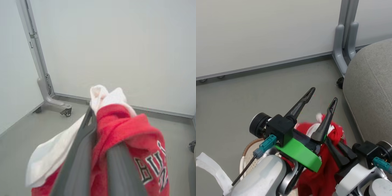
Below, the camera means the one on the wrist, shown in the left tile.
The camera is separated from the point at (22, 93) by 72.7 centimeters.
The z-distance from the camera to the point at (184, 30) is 53.4 centimeters.
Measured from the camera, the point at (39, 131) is 77.5 centimeters away.
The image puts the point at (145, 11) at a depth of 54.8 centimeters.
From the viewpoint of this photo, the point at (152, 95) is 72.4 centimeters away.
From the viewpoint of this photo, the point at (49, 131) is 76.6 centimeters away.
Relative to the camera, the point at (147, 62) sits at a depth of 65.1 centimeters.
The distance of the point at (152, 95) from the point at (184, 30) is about 32.4 centimeters.
